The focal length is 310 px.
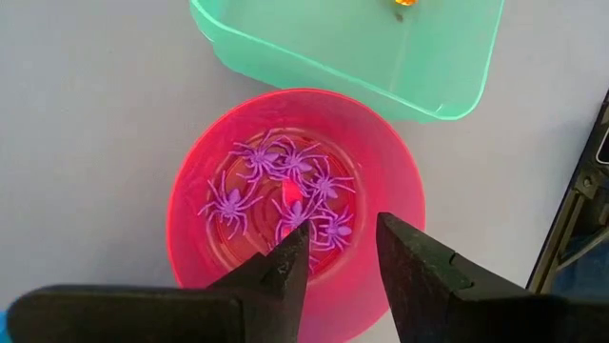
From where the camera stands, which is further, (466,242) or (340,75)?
(466,242)

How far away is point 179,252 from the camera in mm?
125

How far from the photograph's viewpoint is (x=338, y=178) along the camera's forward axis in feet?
0.585

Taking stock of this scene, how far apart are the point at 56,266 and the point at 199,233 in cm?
7.1

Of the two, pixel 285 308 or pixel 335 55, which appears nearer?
pixel 285 308

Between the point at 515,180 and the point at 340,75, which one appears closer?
the point at 340,75

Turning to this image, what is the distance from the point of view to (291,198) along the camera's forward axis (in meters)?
0.173

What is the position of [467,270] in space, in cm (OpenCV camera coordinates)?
(3.4, 2.0, 6.5)

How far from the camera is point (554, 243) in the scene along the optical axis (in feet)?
0.811

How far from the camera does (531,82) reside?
0.773 ft

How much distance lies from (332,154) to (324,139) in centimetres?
1.1

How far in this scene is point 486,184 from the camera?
8.96 inches

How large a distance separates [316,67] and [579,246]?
277 mm

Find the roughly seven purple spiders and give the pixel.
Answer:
[297, 218]

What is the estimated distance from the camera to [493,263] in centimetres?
23.4

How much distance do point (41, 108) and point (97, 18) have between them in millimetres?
50

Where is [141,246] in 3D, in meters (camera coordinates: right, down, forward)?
(-0.086, 0.037, 0.160)

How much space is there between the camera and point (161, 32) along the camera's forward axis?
15.7cm
